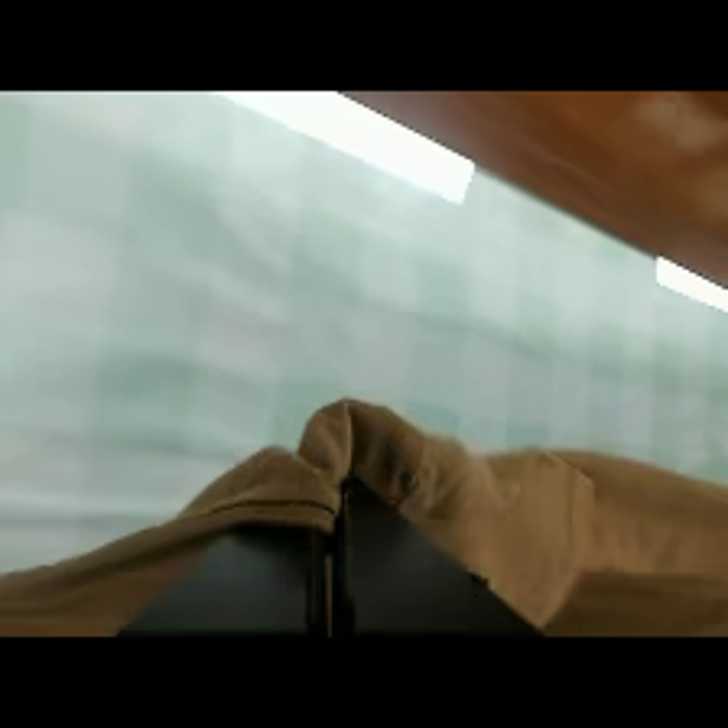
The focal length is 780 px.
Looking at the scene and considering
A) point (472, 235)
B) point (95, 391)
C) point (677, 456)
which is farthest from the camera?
point (677, 456)

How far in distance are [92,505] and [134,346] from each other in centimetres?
6.0

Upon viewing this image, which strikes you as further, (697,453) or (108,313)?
(697,453)

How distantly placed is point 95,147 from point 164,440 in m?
0.111

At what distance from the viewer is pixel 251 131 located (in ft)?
1.079

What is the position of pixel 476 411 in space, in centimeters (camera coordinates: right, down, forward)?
(7.1, 1.8, 40.7)

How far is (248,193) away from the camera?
1.070ft

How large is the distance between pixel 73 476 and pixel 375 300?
0.161 metres

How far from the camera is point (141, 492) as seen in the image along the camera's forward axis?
290 mm

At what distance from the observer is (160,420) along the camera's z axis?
0.975 ft

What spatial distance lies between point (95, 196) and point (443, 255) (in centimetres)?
18.2

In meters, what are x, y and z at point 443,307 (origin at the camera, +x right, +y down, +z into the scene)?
(0.053, -0.035, 0.395)

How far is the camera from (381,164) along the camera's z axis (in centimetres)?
37.4

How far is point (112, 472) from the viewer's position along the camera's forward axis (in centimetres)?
28.4

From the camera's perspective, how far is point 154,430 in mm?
295

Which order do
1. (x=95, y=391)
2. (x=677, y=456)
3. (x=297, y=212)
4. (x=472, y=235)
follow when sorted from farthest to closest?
1. (x=677, y=456)
2. (x=472, y=235)
3. (x=297, y=212)
4. (x=95, y=391)

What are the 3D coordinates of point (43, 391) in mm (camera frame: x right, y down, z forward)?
(-102, 5, 269)

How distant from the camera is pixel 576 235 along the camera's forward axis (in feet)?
1.522

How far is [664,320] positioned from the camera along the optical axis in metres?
0.520

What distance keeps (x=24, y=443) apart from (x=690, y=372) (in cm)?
44.4

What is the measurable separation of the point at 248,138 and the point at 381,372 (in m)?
0.121

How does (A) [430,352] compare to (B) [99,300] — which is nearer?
(B) [99,300]

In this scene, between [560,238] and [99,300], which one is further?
[560,238]
